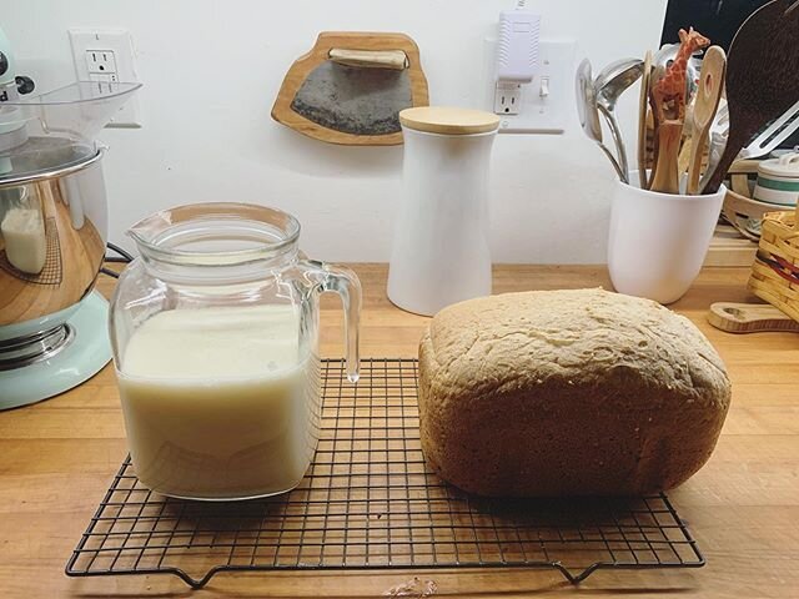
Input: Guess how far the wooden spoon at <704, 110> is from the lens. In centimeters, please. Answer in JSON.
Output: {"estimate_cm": 93.8}
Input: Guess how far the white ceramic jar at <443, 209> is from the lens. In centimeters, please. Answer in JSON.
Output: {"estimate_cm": 96.5}
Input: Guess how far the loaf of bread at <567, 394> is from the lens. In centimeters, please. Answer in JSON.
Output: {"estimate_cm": 71.9}
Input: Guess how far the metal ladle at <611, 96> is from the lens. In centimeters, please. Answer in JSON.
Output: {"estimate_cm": 99.5}
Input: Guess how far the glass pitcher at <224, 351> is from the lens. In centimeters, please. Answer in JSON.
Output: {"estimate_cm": 71.3}
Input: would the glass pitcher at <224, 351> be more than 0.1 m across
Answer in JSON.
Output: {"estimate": true}
